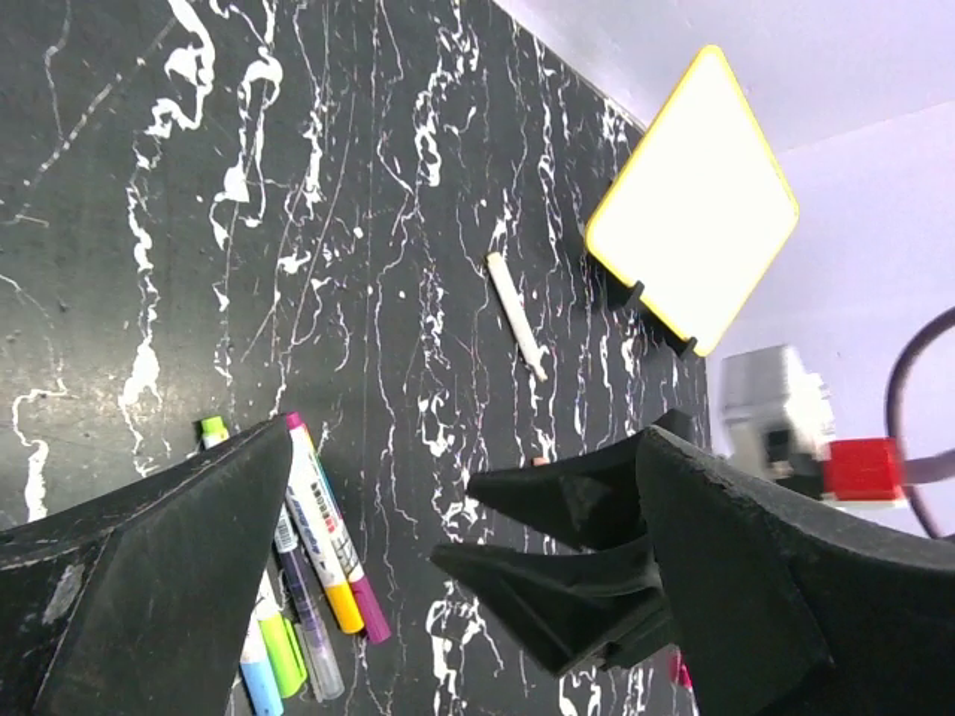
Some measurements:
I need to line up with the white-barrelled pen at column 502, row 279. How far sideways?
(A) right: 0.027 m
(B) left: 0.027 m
A

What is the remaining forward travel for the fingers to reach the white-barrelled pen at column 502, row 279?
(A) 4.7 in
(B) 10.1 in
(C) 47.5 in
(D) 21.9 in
B

